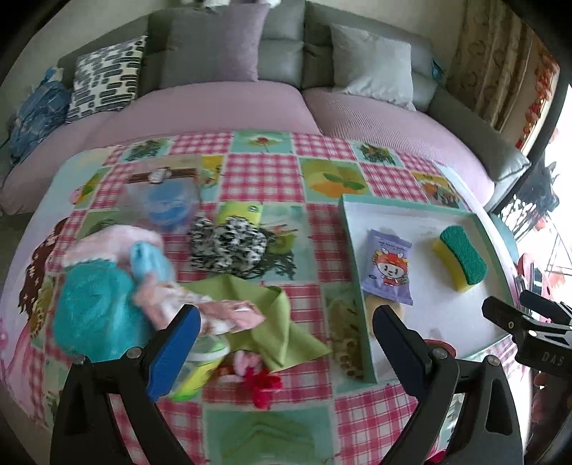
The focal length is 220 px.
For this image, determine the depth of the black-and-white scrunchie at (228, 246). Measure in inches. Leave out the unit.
7.9

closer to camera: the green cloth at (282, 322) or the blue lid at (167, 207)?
green cloth

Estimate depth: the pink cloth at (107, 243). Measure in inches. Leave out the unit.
6.0

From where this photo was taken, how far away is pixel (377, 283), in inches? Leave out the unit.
8.5

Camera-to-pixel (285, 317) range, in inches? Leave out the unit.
7.6

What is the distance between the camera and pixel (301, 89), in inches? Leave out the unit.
32.2

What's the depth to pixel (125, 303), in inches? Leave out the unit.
4.8

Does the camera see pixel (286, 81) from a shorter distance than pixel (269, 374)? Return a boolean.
false

